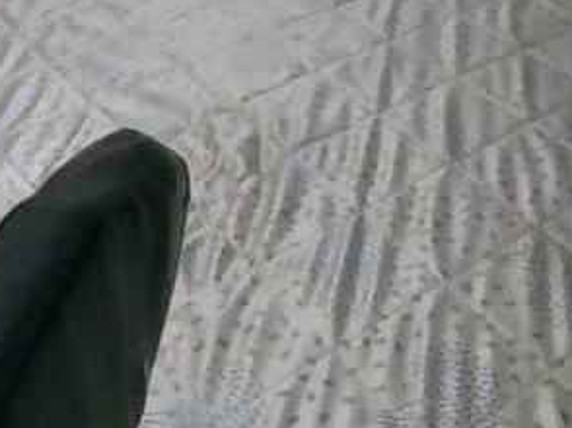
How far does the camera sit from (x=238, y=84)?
0.76 metres

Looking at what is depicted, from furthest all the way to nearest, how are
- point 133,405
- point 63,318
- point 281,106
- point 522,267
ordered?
1. point 281,106
2. point 522,267
3. point 133,405
4. point 63,318

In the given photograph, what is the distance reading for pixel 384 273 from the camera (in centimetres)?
57.1

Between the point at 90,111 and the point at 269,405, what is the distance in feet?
1.21

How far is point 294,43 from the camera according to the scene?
80.6cm

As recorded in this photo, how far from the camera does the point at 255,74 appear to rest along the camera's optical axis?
77.4 centimetres

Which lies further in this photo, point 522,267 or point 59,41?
point 59,41

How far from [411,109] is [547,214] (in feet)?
0.56

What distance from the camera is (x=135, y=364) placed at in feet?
0.29

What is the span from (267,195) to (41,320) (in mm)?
577

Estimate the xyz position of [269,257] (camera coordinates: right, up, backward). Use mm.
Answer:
(-11, -31, -593)

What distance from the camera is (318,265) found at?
58.2 cm

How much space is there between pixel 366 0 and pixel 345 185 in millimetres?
305

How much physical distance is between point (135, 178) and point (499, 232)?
53.0 centimetres

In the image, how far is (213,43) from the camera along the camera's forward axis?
821 millimetres

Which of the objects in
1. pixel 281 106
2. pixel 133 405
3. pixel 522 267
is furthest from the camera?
pixel 281 106

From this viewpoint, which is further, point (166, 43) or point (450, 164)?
point (166, 43)

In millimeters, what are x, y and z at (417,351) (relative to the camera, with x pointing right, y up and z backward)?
(86, -89, -519)

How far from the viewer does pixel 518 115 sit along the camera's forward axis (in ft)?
2.26

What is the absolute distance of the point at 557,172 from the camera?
62.9 centimetres

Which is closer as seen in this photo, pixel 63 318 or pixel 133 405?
pixel 63 318

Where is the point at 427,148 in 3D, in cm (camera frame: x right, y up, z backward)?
(12.0, 5.5, -66.7)

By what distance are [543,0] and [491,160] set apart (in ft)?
0.94
